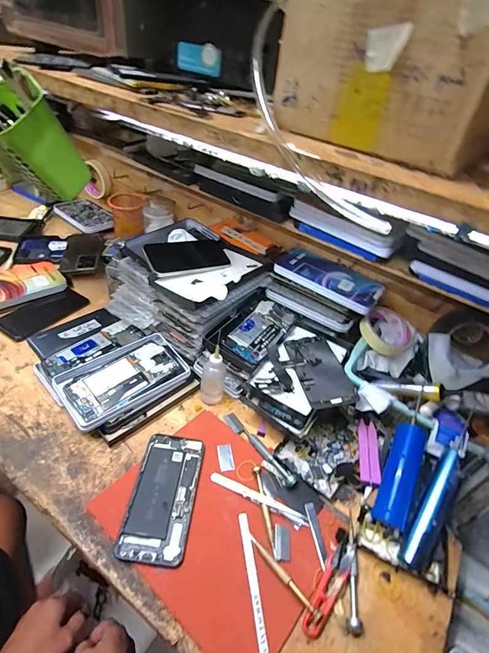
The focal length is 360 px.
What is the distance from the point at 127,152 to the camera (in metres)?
0.777

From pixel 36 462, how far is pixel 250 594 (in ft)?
1.000

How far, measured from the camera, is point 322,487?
1.578ft

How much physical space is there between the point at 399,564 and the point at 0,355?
0.642 m

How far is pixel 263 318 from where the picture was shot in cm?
63.7

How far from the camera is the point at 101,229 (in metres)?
0.888

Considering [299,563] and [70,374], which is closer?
[299,563]

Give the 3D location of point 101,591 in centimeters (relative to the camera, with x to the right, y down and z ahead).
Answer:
(-24.5, 45.4, 61.0)

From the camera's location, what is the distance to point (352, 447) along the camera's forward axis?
0.531 m

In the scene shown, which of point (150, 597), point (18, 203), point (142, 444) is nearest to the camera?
point (150, 597)

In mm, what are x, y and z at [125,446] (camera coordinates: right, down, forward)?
(-165, 165, 493)

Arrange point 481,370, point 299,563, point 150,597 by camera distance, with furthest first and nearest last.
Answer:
1. point 481,370
2. point 299,563
3. point 150,597

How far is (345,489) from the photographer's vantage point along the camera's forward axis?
0.484 metres

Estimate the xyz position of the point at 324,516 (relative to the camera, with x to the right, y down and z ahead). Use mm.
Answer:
(100, 239, 449)

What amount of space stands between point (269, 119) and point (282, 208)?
0.306m

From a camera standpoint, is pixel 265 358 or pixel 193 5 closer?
pixel 193 5

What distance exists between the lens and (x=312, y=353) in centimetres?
58.2

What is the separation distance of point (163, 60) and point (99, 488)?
526 mm

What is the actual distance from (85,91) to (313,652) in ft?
2.023

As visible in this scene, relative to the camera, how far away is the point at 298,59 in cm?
28.4

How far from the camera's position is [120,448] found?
1.607 feet

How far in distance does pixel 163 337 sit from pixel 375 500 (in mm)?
408

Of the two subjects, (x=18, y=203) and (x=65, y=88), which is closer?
(x=65, y=88)
